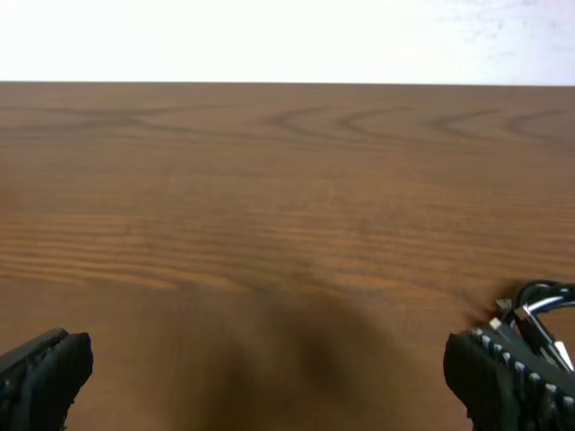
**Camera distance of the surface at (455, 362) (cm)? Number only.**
9.2

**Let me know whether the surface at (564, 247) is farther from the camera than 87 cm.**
no

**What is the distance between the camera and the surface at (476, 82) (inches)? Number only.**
21.6

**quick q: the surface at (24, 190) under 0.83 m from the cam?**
yes

